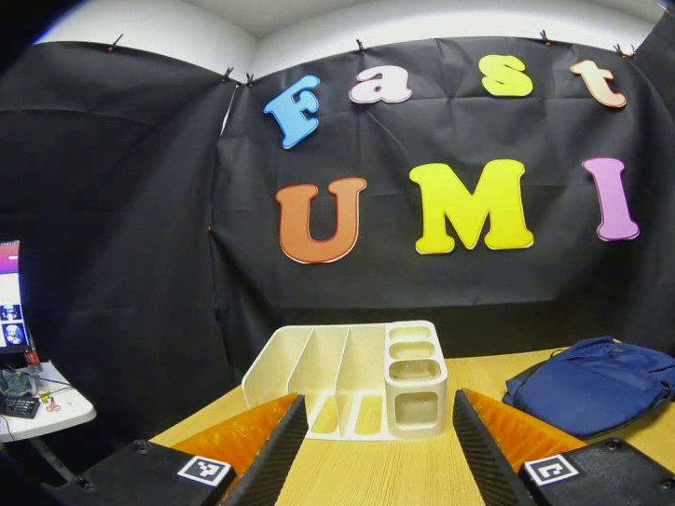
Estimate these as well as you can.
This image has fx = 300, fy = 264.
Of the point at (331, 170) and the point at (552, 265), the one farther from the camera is the point at (331, 170).
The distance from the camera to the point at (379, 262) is 83.5 centimetres.
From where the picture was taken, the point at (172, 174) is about 88.9 centimetres away.
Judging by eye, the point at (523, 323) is 67.1 centimetres from the camera.
